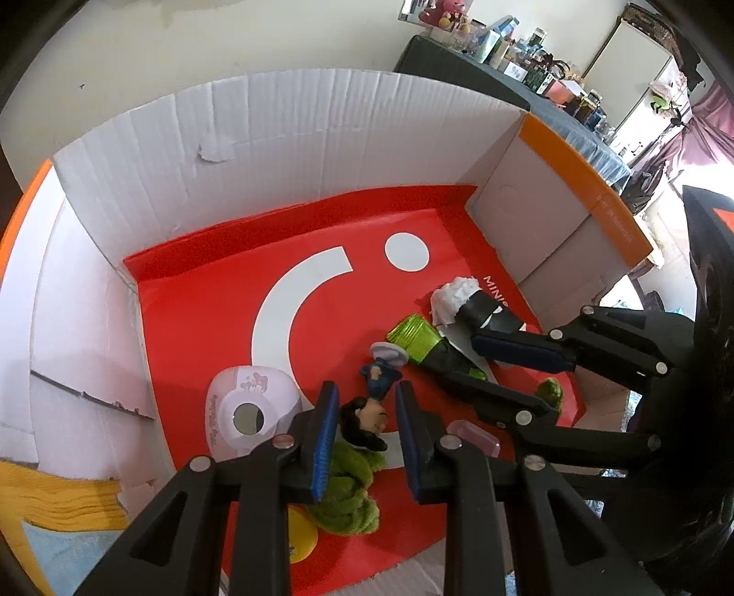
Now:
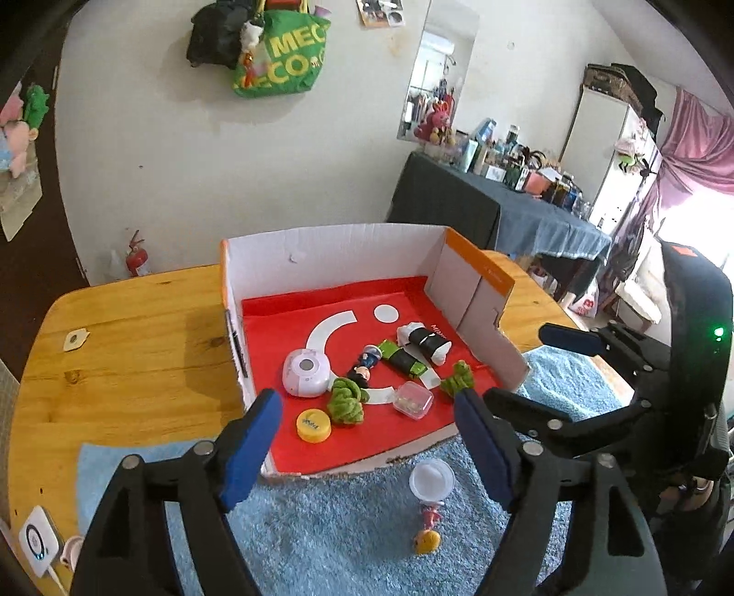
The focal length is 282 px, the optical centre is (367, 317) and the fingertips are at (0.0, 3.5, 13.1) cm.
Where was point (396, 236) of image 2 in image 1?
[435, 110]
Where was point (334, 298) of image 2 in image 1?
[309, 222]
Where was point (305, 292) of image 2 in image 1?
[251, 218]
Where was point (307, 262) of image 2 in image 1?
[241, 156]
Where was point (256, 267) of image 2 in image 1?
[131, 190]
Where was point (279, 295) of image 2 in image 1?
[197, 234]
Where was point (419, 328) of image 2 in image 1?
[475, 294]
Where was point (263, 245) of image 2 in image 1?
[131, 139]
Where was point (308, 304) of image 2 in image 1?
[258, 240]
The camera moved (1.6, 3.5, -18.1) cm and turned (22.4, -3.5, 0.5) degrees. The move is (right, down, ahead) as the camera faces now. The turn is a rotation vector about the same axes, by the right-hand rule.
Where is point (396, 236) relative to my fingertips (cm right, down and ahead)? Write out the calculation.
Same point in image 1: (435, 110)
Lens distortion: too large to triangulate
Depth by eye ≈ 34.6 cm
Right of the camera ≈ 3.7 cm
Down from the camera ≈ -10.3 cm
Offset = (right, down, depth) − fingertips = (3.7, -10.3, 34.6) − (0.0, 3.5, 13.1) = (3.7, -13.8, 21.5) cm
Between the fingers? no
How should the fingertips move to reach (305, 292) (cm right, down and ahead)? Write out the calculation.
Same point in image 1: (251, 218)
Lens distortion: too large to triangulate
Depth by eye ≈ 34.2 cm
Right of the camera ≈ -7.7 cm
Down from the camera ≈ -3.1 cm
Offset = (right, down, depth) − fingertips = (-7.7, -3.1, 34.2) − (0.0, 3.5, 13.1) = (-7.7, -6.6, 21.1) cm
Between the fingers? no
